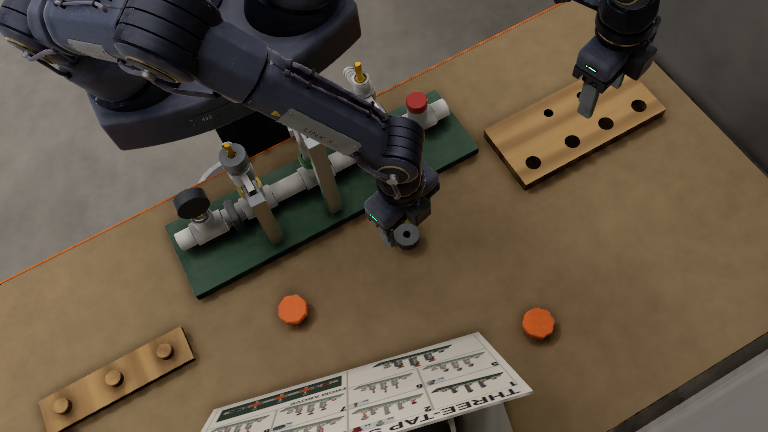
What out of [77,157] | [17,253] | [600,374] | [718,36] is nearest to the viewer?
[600,374]

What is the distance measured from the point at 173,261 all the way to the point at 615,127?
2.598 ft

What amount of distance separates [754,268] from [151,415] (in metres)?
0.961

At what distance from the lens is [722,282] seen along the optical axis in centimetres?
103.8

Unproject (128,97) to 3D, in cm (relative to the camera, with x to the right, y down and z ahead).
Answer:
(-39.7, -18.4, 103.7)

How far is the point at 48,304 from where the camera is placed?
3.670 ft

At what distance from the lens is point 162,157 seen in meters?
2.202

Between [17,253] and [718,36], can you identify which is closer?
[718,36]

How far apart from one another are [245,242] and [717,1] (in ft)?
4.932

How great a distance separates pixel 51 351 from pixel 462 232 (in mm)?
697

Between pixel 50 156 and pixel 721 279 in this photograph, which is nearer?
pixel 721 279

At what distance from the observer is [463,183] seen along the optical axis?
1.154 m

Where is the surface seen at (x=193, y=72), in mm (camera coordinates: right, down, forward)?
(-200, -150, 699)

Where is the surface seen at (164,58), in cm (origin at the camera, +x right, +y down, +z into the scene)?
(-22.1, -15.9, 67.3)

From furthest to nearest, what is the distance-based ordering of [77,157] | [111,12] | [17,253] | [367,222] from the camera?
[77,157], [17,253], [367,222], [111,12]

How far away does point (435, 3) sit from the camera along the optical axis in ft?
7.873

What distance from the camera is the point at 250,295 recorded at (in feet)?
3.593

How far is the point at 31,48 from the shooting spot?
0.901 metres

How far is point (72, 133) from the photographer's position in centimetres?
227.7

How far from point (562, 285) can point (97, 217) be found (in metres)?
1.601

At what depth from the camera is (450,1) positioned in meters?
2.398

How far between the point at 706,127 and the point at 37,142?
81.38 inches

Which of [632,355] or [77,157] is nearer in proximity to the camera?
[632,355]
